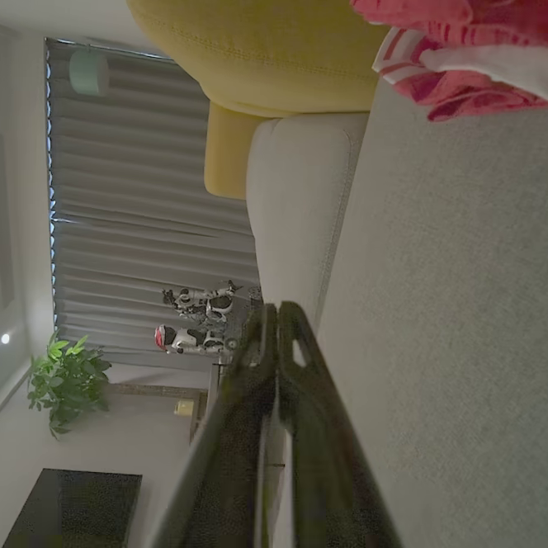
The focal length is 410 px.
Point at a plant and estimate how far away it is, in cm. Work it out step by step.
Location: (69, 380)
Opposite edges: (66, 431), (71, 346)
Size in pixels = sqrt((71 - 66)**2 + (431 - 346)**2) = 85 px
True size ~ 73.9 cm
Distance = focal length * true size / size in pixels = 410 * 73.9 / 85 = 356.5 cm
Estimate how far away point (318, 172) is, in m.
0.69
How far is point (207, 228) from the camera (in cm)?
394.5
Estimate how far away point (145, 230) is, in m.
3.92
